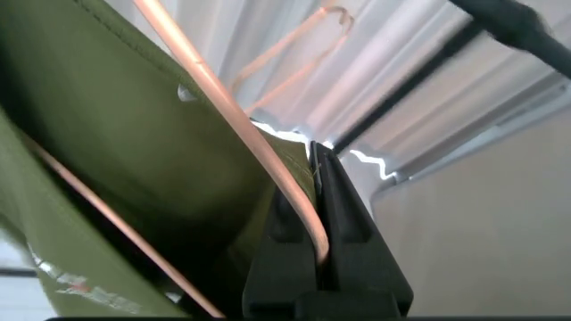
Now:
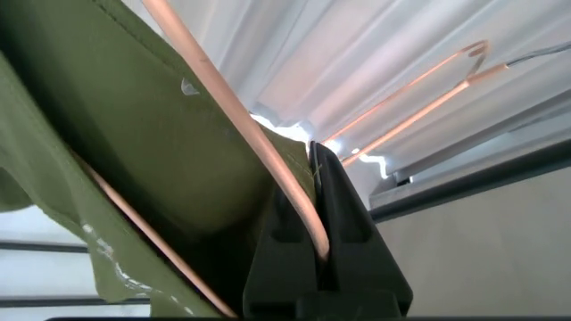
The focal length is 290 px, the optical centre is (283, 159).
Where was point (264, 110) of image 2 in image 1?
[264, 115]
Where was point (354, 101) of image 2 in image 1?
[345, 101]
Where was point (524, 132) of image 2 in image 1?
[509, 123]
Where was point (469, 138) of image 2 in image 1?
[460, 134]
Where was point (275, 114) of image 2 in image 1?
[274, 119]
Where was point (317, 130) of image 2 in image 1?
[315, 132]
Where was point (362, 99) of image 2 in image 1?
[352, 99]
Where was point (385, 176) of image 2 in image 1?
[385, 177]
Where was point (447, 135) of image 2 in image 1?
[439, 133]
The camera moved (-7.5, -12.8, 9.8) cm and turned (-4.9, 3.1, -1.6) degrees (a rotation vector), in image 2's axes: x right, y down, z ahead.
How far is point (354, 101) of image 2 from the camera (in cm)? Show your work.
Same point in image 1: (345, 101)
Lens distortion: small
Without the rotation = (345, 101) rotated by (4.9, -3.1, 1.6) degrees = (332, 77)
Disparity in y = 77 - 101 = -24 px
Pixels from centre = 77 - 159 = -82 px
Depth = (focal length * move down - pixels from centre * move ahead) / disparity = (290 * (-12.8) - (-82) * 9.8) / (-24) = (-3712 - (-803.6)) / (-24) = -2908.4 / (-24) = 121.2 cm
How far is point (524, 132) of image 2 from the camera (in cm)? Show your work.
Same point in image 1: (509, 123)
Lens distortion: small
Without the rotation = (509, 123) rotated by (4.9, -3.1, 1.6) degrees = (489, 105)
Disparity in x = 489 - 524 = -35 px
Pixels from centre = 489 - 283 = 206 px
Depth = (focal length * move right - pixels from centre * move ahead) / disparity = (290 * (-7.5) - 206 * 9.8) / (-35) = (-2175 - 2018.8) / (-35) = -4193.8 / (-35) = 119.8 cm
